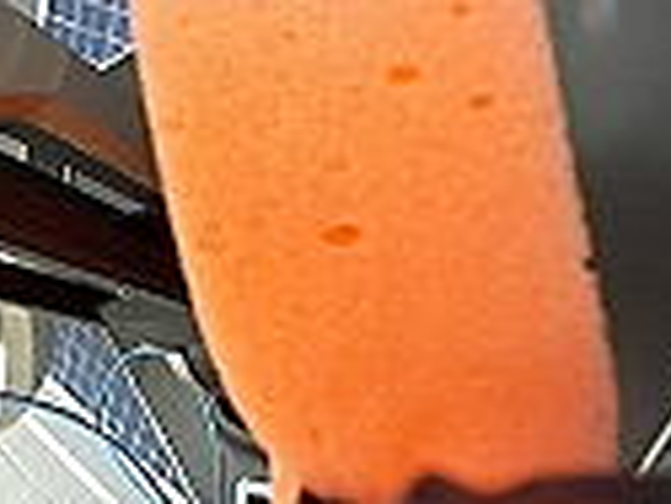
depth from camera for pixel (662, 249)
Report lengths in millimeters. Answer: That's 301 millimeters.
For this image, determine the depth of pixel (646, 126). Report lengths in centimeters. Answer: 30.1 centimeters.
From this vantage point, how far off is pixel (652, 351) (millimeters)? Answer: 306 millimeters or so.
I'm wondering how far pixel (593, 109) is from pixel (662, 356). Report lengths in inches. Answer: Just about 6.2 inches.
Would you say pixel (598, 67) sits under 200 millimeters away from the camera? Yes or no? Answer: No.
